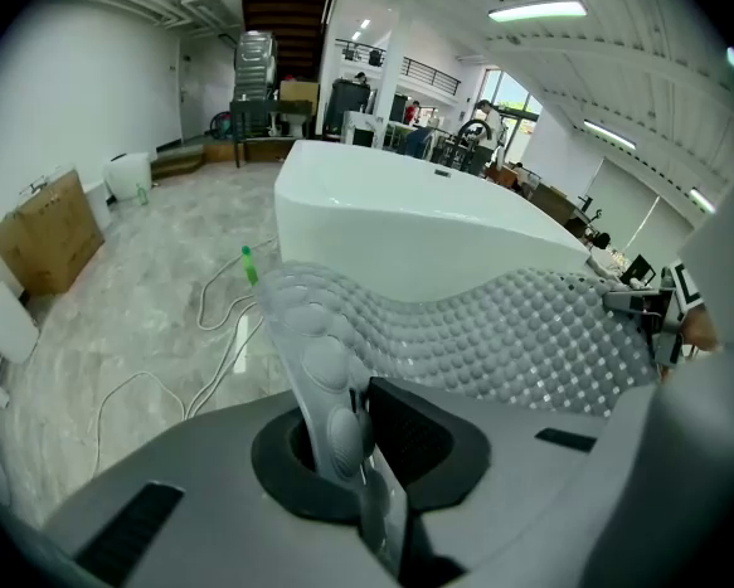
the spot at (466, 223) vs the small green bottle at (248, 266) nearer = spot at (466, 223)
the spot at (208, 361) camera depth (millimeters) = 536
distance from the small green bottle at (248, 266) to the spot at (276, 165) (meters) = 2.308
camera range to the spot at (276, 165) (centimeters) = 211.2
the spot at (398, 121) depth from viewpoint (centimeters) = 242.8
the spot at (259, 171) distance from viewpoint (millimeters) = 1861
